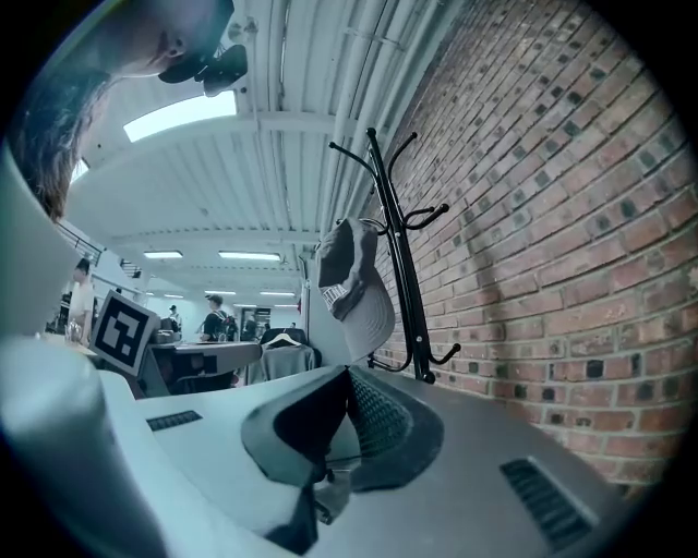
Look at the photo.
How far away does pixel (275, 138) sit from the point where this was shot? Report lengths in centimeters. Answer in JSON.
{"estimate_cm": 128.4}
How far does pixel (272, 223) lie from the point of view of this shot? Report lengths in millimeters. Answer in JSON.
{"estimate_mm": 2609}
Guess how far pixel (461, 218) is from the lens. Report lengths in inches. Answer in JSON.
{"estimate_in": 21.4}
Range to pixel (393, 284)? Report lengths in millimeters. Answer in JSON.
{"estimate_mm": 1073}
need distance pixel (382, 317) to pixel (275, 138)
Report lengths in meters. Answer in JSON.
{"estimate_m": 1.975}
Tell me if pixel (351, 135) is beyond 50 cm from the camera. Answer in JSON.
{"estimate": true}
